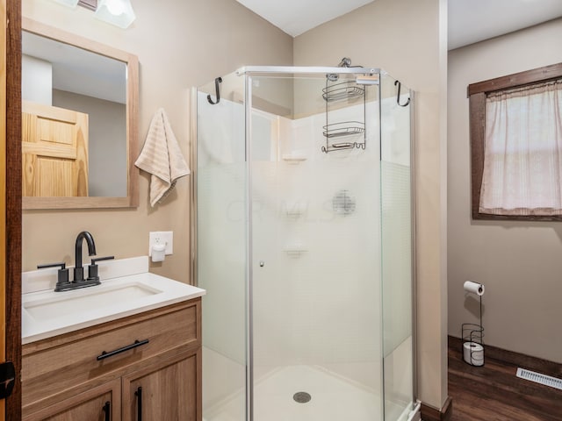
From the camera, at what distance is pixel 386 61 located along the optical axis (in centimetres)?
208

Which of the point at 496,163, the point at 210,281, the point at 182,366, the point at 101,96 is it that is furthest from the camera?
the point at 496,163

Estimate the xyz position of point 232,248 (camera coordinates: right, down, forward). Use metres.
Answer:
(-0.26, 0.20, 1.70)

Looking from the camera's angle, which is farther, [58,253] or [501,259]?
[501,259]

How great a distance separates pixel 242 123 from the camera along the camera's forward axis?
165 centimetres

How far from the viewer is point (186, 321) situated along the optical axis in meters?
1.24

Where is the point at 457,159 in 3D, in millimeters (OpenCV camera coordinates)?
(1528, -444, 2738)

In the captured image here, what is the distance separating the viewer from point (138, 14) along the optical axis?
1604 millimetres

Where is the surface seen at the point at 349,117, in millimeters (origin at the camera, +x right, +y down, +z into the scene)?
(409, -550, 1882)

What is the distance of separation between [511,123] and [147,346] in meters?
2.87

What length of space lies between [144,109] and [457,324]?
9.64 ft

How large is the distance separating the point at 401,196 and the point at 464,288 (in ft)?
4.64

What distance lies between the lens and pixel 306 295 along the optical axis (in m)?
1.96

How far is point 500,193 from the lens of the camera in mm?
2518

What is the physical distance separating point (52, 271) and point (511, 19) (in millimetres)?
3223

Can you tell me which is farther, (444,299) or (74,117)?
(444,299)

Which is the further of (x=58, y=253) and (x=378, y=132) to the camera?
(x=378, y=132)

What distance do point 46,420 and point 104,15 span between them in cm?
161

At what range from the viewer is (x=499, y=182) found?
2520mm

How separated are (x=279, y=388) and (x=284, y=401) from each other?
73 millimetres

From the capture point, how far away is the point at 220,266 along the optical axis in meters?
1.75

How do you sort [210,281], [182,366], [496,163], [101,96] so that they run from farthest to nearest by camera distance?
1. [496,163]
2. [210,281]
3. [101,96]
4. [182,366]

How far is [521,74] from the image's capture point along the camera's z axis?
7.89 feet
